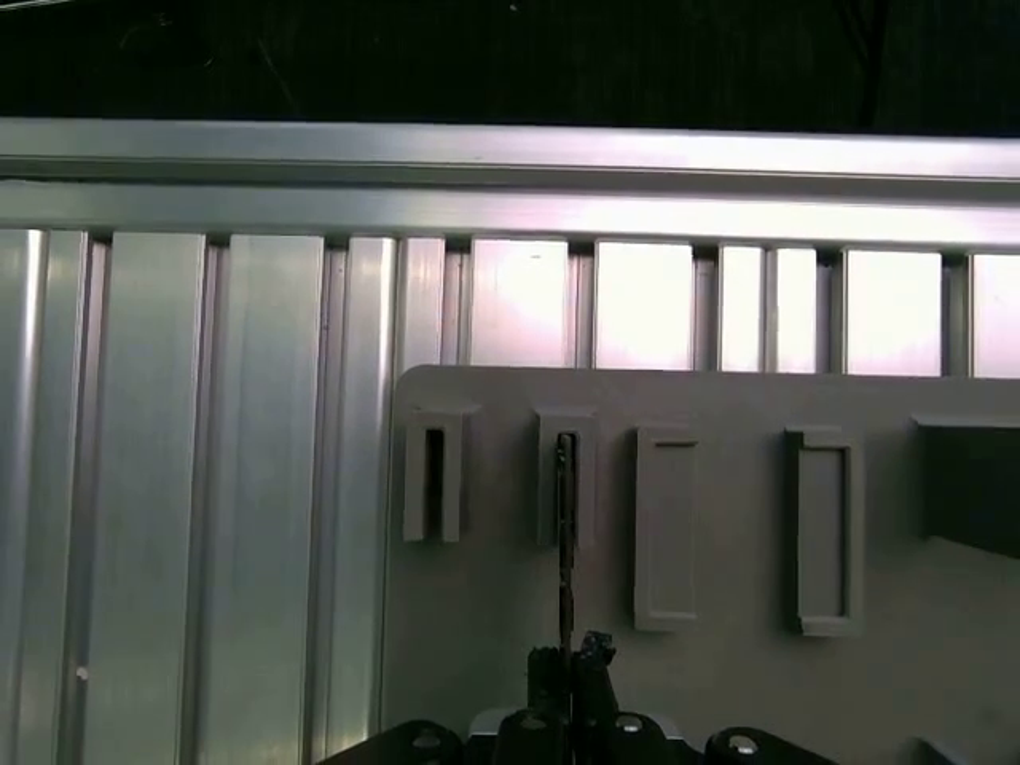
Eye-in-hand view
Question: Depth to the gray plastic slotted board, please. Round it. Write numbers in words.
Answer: nineteen centimetres

